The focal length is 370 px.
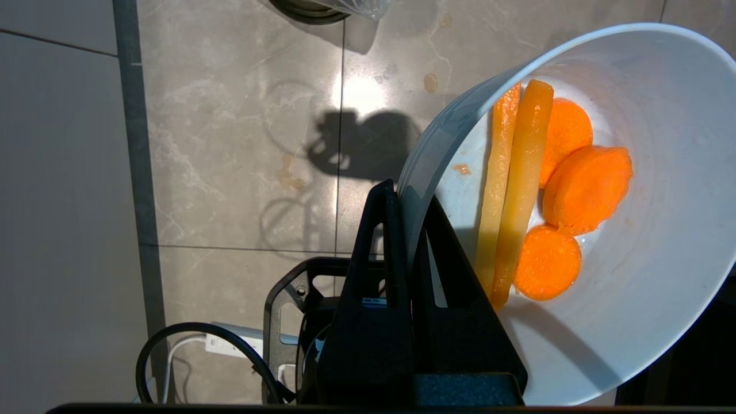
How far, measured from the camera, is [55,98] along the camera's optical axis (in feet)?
1.518

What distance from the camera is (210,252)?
30.90 inches

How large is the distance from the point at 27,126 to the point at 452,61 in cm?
64.6

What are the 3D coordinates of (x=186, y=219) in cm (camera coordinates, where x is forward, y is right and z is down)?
(76.3, -37.3, 1.5)

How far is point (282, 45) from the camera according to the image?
68.3 centimetres

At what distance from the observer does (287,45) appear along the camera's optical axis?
68.4 cm

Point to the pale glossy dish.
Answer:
(661, 287)

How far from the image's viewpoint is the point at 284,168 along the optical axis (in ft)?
2.442

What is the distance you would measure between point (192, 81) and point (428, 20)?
451 mm

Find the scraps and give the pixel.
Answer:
(552, 190)

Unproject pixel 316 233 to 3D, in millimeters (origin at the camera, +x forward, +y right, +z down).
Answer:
(784, -109, 44)

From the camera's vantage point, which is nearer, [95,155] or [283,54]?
[95,155]

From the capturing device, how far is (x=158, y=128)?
71.1 cm

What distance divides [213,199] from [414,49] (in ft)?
1.609

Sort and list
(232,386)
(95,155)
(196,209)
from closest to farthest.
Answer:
(95,155) < (196,209) < (232,386)

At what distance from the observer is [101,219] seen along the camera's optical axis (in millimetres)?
566

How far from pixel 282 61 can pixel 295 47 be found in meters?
0.034

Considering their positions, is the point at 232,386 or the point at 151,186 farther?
the point at 232,386

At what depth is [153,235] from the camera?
769 millimetres
